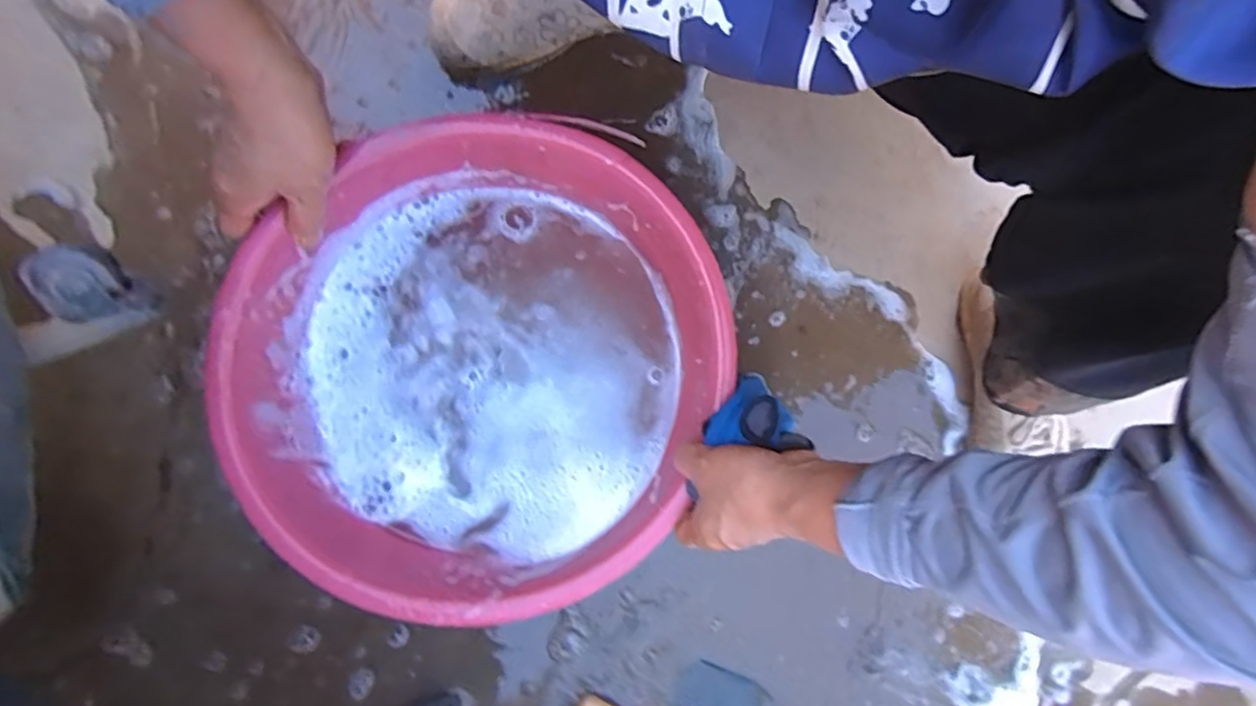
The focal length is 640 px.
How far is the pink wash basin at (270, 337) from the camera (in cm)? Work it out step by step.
Opposite edges: (205, 367), (738, 367)
Actual span ≈ 39.3 cm
Span in pixels = 738 - 205 = 533 px
Depth = focal length · actual span / span in pixels = 640 · 39.3 / 533 = 47.2 cm
